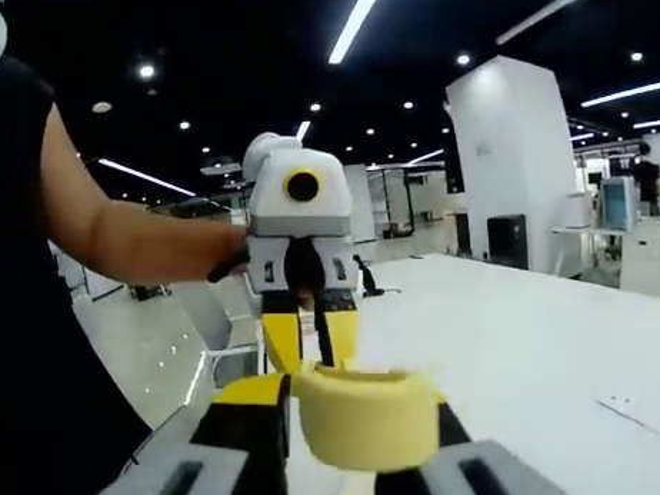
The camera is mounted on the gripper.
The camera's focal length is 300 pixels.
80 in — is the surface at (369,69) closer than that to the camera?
No
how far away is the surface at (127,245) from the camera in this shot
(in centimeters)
28.7 cm
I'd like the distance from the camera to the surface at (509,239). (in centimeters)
251.2 cm
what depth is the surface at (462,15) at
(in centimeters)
190.2 cm
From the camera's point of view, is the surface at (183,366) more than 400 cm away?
No
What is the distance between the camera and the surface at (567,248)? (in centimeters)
248.4 cm
